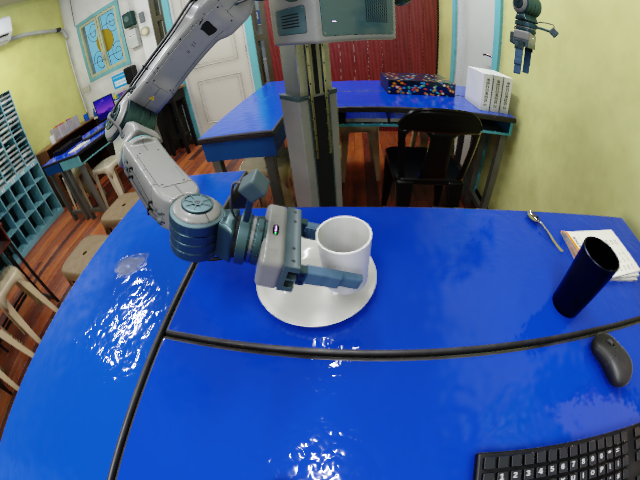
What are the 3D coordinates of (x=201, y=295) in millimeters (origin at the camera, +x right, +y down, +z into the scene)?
(-213, 100, 468)

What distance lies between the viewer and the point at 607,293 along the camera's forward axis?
354 millimetres

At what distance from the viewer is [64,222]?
2.25 meters

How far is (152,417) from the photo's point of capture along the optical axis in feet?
0.98

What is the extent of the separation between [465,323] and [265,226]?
32.8 centimetres

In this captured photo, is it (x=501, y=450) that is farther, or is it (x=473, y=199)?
(x=473, y=199)

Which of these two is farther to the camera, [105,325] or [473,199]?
[473,199]

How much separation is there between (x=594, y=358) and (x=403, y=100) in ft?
4.43

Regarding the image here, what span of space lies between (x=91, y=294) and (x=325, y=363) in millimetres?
541

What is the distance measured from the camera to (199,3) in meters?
0.36

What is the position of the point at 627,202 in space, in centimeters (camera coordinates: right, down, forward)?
(94.9, -11.6, 48.4)

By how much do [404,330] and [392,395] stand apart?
0.10 meters

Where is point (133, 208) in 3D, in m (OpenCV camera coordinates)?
(-0.572, -0.097, 0.728)

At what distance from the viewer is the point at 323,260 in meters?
0.36

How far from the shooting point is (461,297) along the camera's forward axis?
41.7 centimetres

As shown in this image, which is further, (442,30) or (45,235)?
(45,235)

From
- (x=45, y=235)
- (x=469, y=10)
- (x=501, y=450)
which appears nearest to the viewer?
(x=501, y=450)

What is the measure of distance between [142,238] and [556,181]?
1493 mm

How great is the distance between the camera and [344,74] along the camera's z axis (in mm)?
2495

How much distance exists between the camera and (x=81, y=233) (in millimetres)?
2023

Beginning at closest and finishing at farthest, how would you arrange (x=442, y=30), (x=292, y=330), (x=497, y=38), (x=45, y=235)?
(x=292, y=330) < (x=497, y=38) < (x=442, y=30) < (x=45, y=235)

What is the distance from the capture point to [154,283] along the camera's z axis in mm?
497

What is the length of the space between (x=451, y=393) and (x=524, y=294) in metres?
0.23
